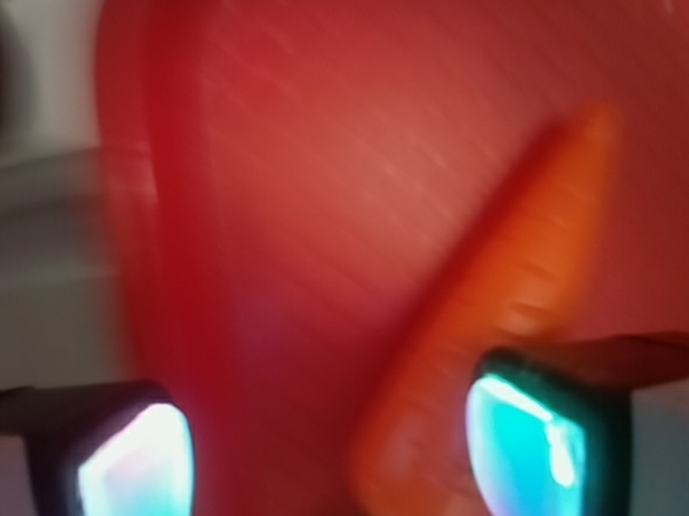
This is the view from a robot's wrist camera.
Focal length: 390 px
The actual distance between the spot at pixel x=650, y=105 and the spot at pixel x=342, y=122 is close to 8.2 cm.
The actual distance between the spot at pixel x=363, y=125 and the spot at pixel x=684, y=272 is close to 9.9 cm.
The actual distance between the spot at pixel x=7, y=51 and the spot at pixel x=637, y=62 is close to 16.3 cm.
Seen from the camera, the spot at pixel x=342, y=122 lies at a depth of 9.7 cm.
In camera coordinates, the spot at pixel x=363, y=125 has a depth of 9.7 cm.
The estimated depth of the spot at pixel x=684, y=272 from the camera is 10.3 cm.
